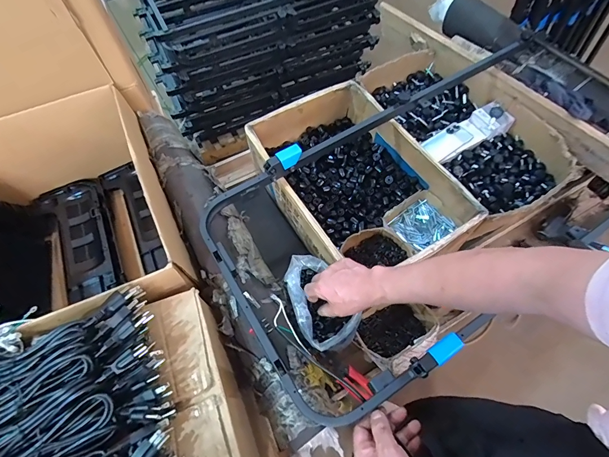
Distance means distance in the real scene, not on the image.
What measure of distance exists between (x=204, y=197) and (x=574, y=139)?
3.014 ft

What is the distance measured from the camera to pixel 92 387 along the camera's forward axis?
1.678ft

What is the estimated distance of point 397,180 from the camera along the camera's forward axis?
2.990 feet

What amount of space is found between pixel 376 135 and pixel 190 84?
3.174ft

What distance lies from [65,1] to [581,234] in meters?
1.093

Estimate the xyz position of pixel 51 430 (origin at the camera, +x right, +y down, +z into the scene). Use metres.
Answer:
(-0.358, 0.285, 0.489)

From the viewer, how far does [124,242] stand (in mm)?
918

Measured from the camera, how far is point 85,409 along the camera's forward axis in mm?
502

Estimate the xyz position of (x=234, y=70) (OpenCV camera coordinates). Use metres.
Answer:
(-0.326, -0.740, 1.621)

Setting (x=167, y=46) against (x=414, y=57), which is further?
(x=167, y=46)

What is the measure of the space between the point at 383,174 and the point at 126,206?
0.720 meters

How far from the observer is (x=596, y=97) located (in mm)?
847

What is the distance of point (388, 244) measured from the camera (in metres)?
0.837

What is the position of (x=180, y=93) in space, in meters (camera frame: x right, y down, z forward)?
(-0.566, -0.612, 1.577)

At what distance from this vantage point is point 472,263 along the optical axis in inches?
17.78

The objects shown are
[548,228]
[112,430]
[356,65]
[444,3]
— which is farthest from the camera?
[356,65]

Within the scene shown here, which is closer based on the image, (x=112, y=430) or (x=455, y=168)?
(x=112, y=430)

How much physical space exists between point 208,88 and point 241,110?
0.941 feet

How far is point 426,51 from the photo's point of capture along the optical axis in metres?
1.134

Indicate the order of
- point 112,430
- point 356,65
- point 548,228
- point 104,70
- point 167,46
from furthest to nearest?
1. point 356,65
2. point 167,46
3. point 548,228
4. point 104,70
5. point 112,430

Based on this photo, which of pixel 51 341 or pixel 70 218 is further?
pixel 70 218

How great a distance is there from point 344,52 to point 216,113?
0.842 meters

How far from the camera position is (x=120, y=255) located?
0.897m
